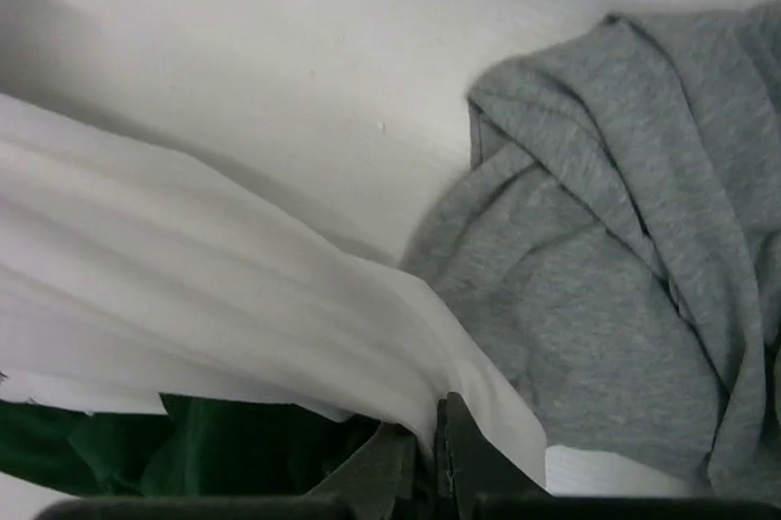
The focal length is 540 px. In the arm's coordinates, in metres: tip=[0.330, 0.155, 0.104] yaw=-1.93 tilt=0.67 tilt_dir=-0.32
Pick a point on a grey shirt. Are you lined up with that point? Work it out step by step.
Grey shirt: pixel (645, 246)
Going straight down, the gripper lands at: (434, 327)
Error right in the picture ≈ 0.086 m
Error up in the picture ≈ 0.040 m
Picture right, in the arm's axes = (cos(yaw), sin(yaw)) = (cos(-1.93), sin(-1.93)) = (-0.352, -0.936)
Picture up, in the arm's axes = (-sin(yaw), cos(yaw)) = (0.936, -0.352)
Move = error right × picture right + error up × picture up = 0.086 × (-0.352, -0.936) + 0.040 × (0.936, -0.352) = (0.007, -0.095) m
Goal = tip + move = (0.330, 0.155) + (0.007, -0.095) = (0.337, 0.060) m
Distance to move = √(0.007² + (-0.095)²) = 0.095 m
Lined up (within 0.02 m)? 0.095 ≥ 0.02, so no
